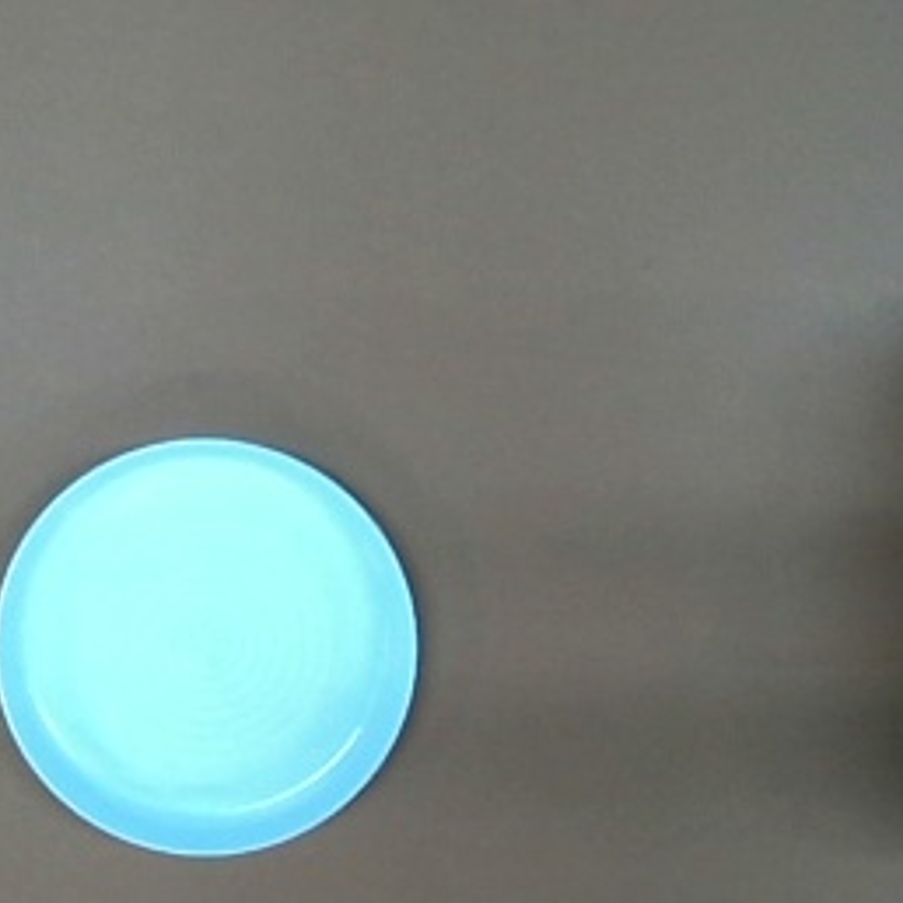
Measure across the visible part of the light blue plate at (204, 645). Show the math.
Physical size ≈ 18.6 cm
Opposite edges: (204, 439), (204, 855)
Apparent size = 855 − 439 = 416 px
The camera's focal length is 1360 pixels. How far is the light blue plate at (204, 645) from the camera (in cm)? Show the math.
Depth = focal length × physical size ÷ apparent size = 1360 × 18.6 ÷ 416 = 60.8 cm
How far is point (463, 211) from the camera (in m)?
0.59
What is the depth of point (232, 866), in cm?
62.7
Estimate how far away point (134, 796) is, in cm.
61.5
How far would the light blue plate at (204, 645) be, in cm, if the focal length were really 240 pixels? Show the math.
Depth = focal length × physical size ÷ apparent size = 240 × 18.6 ÷ 416 = 10.7 cm
